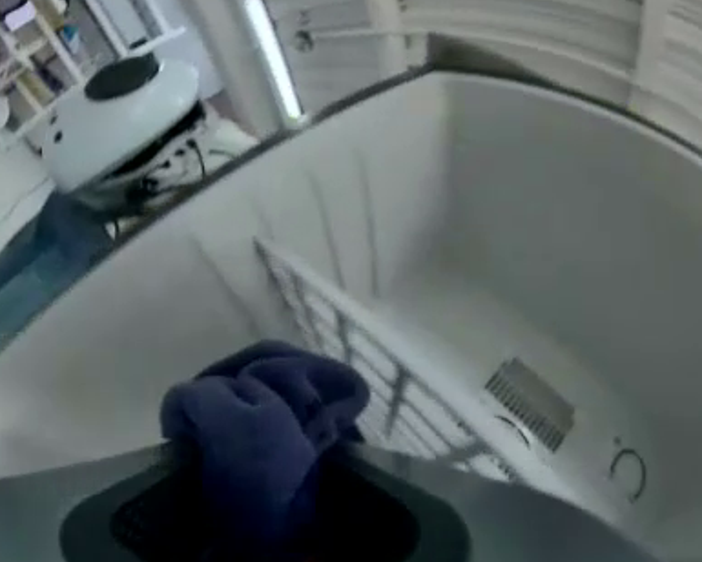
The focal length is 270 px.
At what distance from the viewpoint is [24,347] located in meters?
0.071

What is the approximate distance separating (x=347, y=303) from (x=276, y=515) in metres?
0.079

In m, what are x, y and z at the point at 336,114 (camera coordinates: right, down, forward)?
(-0.004, -0.097, 0.152)

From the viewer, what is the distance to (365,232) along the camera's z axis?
8.49 inches

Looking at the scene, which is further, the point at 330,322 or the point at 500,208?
the point at 500,208

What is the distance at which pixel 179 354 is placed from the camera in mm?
144

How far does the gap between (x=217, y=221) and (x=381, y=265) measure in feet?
0.523

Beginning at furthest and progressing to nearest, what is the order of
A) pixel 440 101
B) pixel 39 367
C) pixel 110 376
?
1. pixel 440 101
2. pixel 110 376
3. pixel 39 367

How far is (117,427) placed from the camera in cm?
12.9

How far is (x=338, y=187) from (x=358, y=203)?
2.4 cm

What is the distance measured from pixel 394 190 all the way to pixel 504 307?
0.162m

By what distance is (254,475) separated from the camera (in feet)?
0.211

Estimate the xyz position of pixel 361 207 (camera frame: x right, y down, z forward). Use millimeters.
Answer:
(9, -52, 200)

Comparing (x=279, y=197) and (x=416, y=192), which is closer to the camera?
(x=279, y=197)

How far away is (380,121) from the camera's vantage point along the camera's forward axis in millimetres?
176

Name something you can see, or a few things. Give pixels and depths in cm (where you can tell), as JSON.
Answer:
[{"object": "shelf", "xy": [380, 364], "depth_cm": 11.3}, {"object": "cloth", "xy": [267, 416]}]

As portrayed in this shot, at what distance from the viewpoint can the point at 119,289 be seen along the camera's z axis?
0.102 m

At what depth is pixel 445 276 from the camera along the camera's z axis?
0.303 metres
